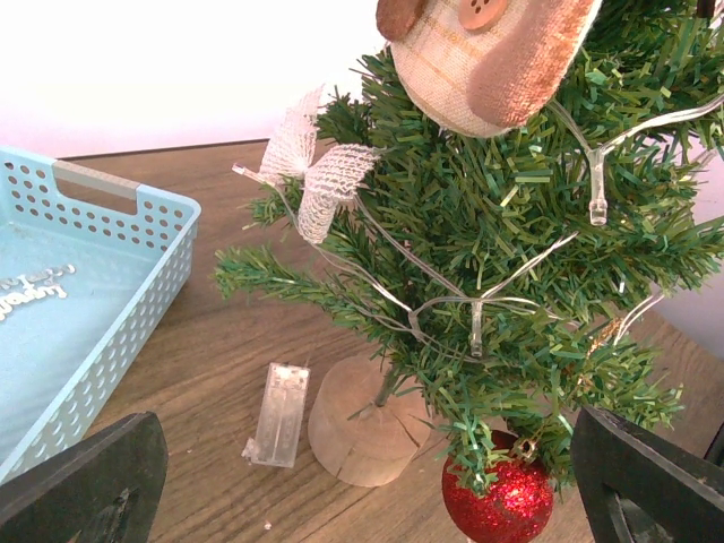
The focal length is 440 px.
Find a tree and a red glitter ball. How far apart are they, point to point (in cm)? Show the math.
Tree: pixel (476, 206), depth: about 17.0 cm
Red glitter ball: pixel (514, 511), depth: about 17.8 cm
Difference across the image: about 12.4 cm
Depth difference = 17.8 - 17.0 = 0.8 cm
Straight-line distance = sqrt(difference across the image^2 + depth difference^2) = sqrt(12.4^2 + 0.8^2) = 12.4 cm
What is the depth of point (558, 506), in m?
0.387
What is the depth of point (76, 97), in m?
0.539
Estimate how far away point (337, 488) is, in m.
0.347
